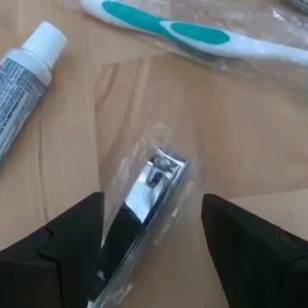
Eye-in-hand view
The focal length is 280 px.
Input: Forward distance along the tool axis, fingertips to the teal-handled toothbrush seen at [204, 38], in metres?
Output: 0.05 metres.
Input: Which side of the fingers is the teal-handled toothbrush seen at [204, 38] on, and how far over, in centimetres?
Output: Right by 2 centimetres.
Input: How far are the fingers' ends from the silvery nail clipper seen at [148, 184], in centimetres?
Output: 1 centimetre.
